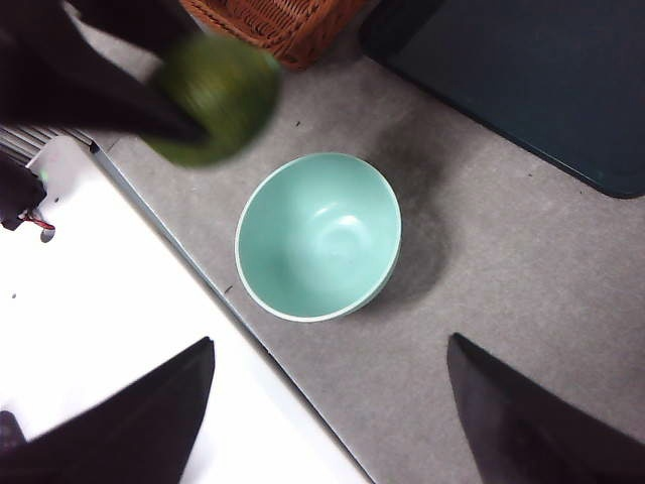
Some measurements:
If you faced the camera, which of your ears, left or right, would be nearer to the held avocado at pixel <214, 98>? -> right
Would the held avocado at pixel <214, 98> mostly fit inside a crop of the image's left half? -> yes
